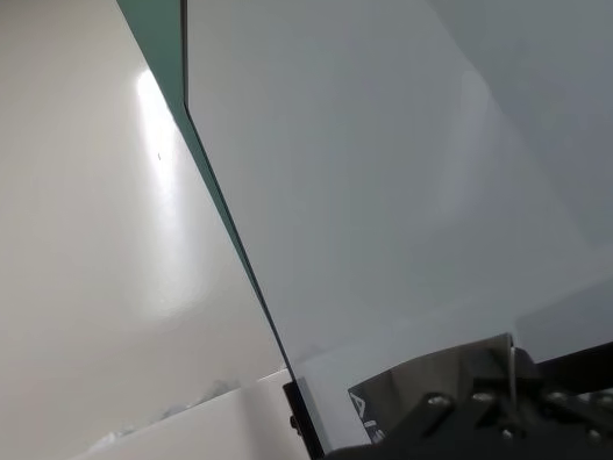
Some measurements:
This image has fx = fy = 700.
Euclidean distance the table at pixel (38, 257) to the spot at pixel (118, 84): 0.44 metres
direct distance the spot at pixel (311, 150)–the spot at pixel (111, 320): 0.86 metres
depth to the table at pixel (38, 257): 1.32 metres
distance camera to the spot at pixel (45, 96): 1.51 metres
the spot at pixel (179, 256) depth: 1.33 metres
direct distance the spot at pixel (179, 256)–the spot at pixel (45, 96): 0.49 metres
